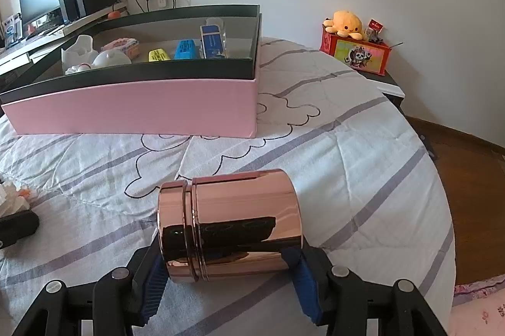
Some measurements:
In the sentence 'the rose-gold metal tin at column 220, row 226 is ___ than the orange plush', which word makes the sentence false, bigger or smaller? Bigger.
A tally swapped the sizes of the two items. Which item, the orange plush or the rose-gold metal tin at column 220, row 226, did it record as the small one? The orange plush.
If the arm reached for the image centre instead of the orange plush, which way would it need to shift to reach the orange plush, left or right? Right.
